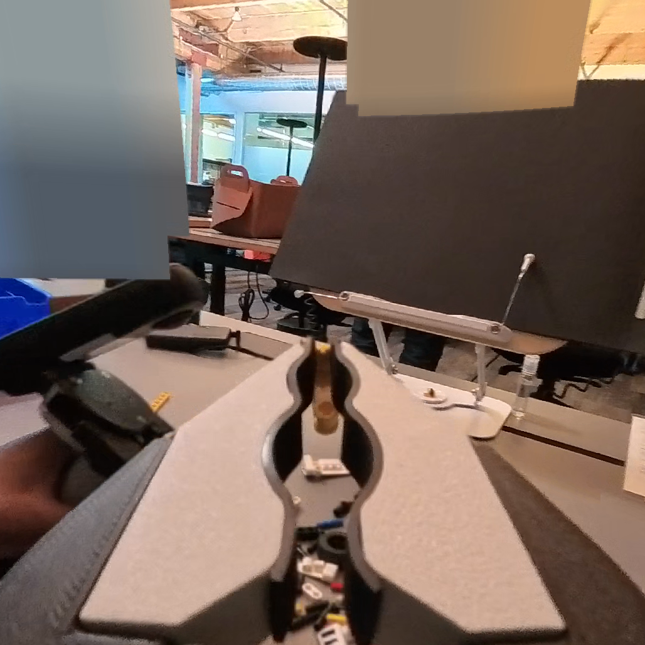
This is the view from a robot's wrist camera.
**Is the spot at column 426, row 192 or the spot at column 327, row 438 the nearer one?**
spot at column 327, row 438

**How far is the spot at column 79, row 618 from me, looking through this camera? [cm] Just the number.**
6.0

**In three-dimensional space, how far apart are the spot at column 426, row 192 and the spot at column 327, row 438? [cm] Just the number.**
32.9

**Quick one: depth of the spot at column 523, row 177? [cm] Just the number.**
60.3

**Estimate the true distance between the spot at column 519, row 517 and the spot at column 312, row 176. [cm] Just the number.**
71.4

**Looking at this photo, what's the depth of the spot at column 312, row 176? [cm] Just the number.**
75.1

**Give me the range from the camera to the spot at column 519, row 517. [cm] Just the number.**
7.5

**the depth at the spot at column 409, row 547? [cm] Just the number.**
7.0

